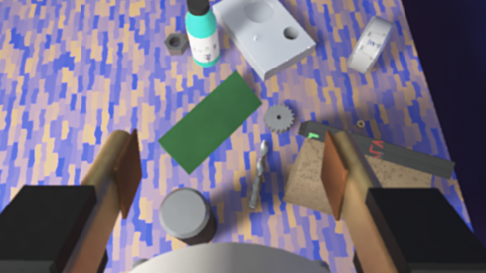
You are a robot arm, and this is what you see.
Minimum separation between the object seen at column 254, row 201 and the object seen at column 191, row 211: 5 cm
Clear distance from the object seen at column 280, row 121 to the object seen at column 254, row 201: 2 cm
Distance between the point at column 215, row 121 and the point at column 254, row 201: 13 cm
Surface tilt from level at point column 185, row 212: 0°
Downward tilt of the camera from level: 70°
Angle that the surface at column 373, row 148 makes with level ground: 22°
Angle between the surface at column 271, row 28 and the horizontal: 0°
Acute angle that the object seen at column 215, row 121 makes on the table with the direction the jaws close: 46°
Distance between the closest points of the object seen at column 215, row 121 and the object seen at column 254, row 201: 4 cm
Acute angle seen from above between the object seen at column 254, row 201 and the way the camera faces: 12°
